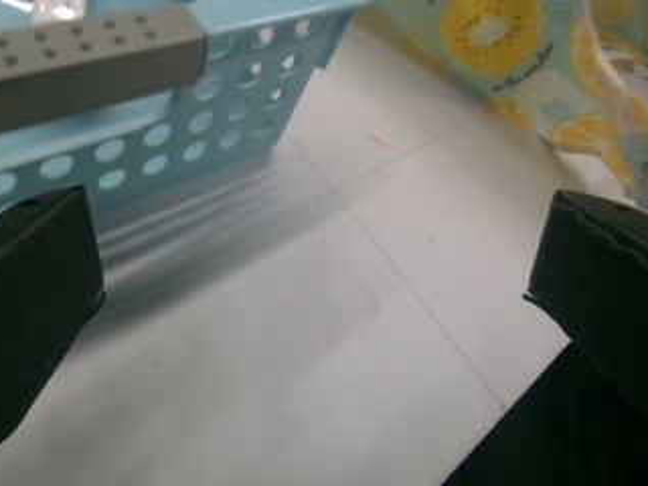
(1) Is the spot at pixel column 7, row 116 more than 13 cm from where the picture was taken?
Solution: nope
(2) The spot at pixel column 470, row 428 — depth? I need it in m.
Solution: I'd estimate 0.162 m.
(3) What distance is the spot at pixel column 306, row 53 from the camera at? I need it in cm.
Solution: Around 14.0 cm.
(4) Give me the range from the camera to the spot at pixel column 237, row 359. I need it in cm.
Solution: Depth: 14.4 cm.
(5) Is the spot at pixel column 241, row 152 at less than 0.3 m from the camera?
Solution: yep
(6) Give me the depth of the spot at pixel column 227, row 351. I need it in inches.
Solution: 5.7 in from the camera.
